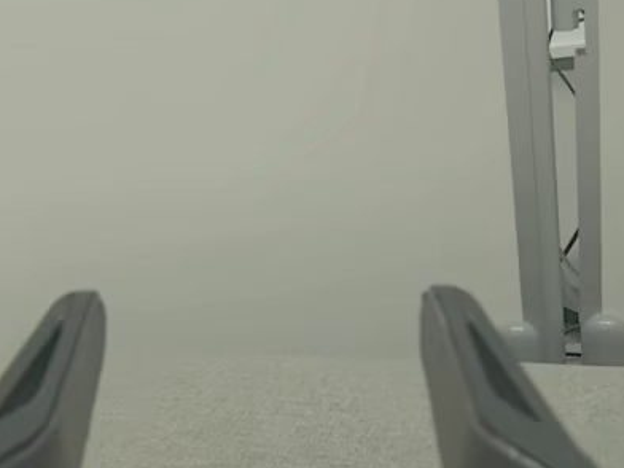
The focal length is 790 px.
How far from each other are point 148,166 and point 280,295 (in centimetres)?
18.2

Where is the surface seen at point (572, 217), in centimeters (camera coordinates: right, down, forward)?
(22.0, -1.4, 69.1)

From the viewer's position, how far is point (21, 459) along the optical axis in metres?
0.080

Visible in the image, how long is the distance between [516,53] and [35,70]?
1.485 ft

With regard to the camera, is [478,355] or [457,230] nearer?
[478,355]

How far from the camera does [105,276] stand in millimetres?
833

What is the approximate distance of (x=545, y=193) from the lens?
0.680 metres

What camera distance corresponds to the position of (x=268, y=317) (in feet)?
2.629

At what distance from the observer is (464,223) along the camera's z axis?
704 mm

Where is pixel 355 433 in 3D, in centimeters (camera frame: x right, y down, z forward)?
(2.0, 9.5, 38.4)

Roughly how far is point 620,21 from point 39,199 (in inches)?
22.82

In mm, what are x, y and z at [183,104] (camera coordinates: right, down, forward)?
(-120, -120, 729)

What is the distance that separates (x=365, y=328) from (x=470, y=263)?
125 mm

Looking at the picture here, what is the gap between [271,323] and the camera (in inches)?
31.63

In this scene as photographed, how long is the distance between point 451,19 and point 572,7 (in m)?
0.091

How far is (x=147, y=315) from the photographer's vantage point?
84.4 centimetres

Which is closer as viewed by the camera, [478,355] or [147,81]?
[478,355]

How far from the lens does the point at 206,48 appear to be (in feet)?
2.300

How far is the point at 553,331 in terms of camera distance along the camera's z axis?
0.729 meters

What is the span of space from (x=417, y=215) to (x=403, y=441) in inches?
14.16
